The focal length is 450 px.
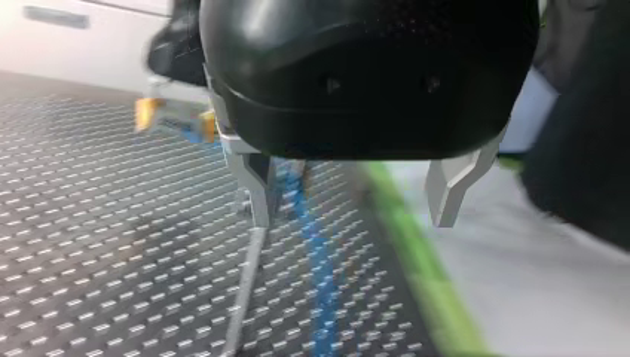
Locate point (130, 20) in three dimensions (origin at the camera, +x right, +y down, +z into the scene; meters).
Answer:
(-0.410, -0.372, 0.978)

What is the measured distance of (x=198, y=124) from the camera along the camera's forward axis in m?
0.393

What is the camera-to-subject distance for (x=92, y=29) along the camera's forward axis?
96.9cm

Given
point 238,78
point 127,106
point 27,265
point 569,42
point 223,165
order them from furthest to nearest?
point 569,42 → point 127,106 → point 223,165 → point 27,265 → point 238,78

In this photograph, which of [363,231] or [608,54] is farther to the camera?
[608,54]

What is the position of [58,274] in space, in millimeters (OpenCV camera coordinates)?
(-175, 55, 304)

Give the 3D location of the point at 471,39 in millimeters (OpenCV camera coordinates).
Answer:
(25, -25, 73)

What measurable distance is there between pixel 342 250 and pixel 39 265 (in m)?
0.234

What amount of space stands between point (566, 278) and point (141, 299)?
1.379ft

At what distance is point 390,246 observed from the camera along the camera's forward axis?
43.6 centimetres

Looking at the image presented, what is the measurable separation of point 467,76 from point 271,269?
30.2 cm

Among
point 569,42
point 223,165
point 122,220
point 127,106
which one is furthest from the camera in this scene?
point 569,42

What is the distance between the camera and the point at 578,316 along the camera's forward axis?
16.59 inches

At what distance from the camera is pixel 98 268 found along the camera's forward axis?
315mm

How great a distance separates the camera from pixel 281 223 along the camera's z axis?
42.4 centimetres

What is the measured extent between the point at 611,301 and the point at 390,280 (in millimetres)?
251

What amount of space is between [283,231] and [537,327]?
234 millimetres

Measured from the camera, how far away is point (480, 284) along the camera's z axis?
16.61 inches

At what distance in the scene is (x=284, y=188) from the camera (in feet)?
1.596

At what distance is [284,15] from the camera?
2.83 inches

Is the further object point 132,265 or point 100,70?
point 100,70

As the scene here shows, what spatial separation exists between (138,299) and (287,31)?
0.272 meters
